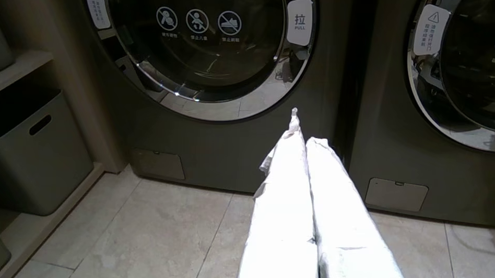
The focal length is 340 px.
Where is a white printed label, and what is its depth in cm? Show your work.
Position in the image: (432, 23)
Endpoints: (415, 27), (442, 35)
Apparent size = √((442 - 415)² + (35 - 27)²) = 28 px
Actual size ≈ 5.7 cm
Depth = focal length · actual size / apparent size = 340 · 5.7 / 28 = 69.2 cm
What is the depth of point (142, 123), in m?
1.02
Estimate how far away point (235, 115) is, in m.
0.92
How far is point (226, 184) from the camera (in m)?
1.12
